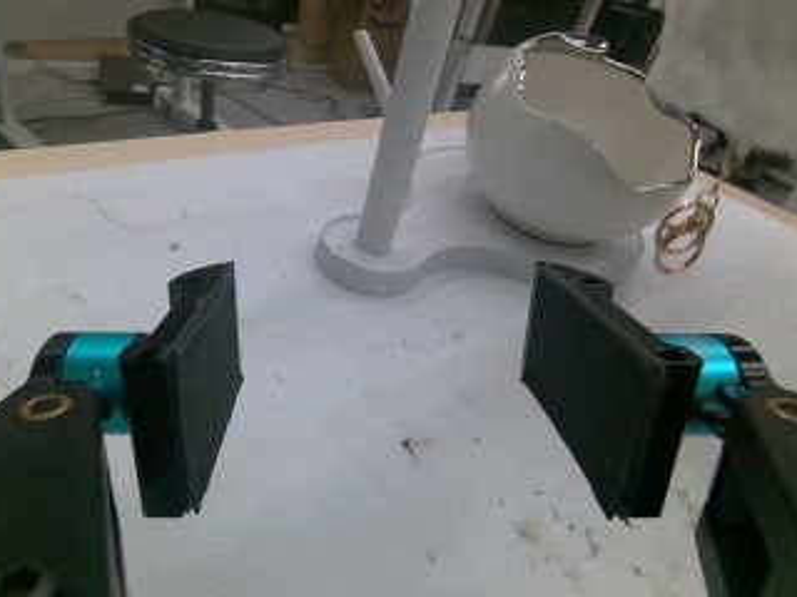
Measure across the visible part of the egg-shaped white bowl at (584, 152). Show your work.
True span ≈ 12.4 cm
Edges: (496, 69), (651, 223)
Apparent span = √((651 - 496)² + (223 - 69)²) = 218 px
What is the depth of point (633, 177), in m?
0.351
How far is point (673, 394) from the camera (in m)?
0.072
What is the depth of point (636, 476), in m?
0.076
